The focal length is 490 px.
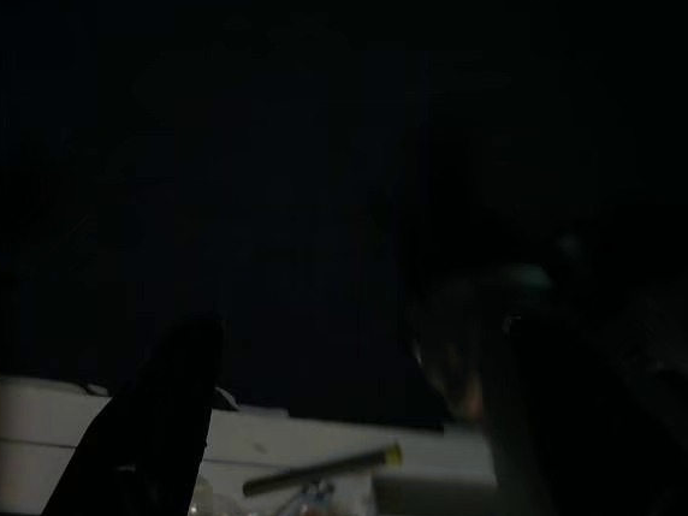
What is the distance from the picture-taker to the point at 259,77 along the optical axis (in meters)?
0.368

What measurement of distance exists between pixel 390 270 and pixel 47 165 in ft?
0.926

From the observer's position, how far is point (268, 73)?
0.368 meters

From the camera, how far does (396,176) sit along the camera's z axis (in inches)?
15.23

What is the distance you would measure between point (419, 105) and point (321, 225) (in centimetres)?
12.0

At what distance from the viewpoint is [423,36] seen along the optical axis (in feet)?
1.200

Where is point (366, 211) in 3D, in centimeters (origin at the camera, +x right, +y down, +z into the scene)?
(1.8, -3.8, 39.2)

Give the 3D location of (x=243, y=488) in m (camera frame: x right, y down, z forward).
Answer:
(-0.092, 0.211, 0.443)

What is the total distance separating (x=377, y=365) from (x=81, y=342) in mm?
253

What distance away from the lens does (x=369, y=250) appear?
399 millimetres

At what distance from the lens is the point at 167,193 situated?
384 millimetres

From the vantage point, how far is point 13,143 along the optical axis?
1.204 feet

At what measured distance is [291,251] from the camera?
0.398 m

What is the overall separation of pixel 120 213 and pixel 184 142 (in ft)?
0.254

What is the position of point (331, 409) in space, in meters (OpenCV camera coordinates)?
(-0.011, 0.133, 0.432)

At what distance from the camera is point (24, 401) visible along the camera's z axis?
41.9 cm

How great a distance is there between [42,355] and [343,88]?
336 mm

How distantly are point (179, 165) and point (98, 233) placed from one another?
0.088m
